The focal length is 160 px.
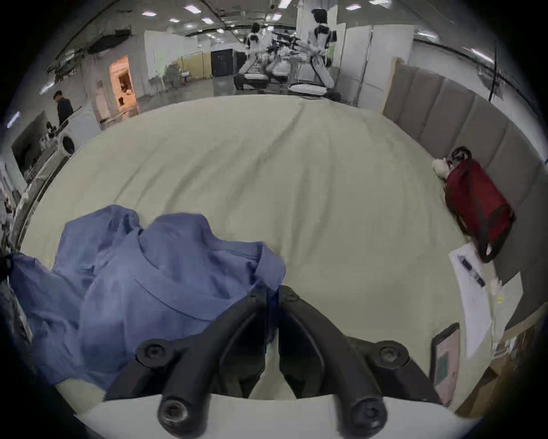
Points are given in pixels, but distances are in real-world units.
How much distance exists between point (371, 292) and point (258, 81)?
359.3cm

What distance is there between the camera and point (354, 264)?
0.158 metres

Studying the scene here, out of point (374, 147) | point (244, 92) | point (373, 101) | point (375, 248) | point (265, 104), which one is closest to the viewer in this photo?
point (375, 248)

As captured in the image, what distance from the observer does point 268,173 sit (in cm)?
23.5

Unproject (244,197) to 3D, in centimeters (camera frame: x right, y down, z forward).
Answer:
(-3.8, -2.9, 20.6)

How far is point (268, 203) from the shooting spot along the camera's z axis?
0.201m

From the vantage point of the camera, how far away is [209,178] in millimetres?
225

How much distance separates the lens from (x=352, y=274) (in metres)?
0.152

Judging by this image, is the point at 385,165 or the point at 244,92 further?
the point at 244,92

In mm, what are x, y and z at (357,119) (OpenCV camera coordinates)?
(304, -365, 467)

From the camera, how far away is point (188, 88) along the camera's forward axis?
3438mm

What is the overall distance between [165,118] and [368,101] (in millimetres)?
2882

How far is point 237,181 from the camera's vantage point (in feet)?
0.728

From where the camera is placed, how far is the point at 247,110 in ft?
1.421

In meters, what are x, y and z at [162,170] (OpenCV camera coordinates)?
(-0.199, -0.087, 0.237)

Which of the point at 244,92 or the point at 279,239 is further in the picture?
the point at 244,92

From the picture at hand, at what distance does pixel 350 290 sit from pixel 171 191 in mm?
263

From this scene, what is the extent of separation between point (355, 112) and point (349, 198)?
0.591 metres

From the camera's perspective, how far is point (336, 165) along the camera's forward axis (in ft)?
0.856

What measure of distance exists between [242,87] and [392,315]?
3702mm

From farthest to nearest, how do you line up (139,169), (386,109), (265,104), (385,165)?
(386,109)
(265,104)
(385,165)
(139,169)

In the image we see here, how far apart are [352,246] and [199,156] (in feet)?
0.927
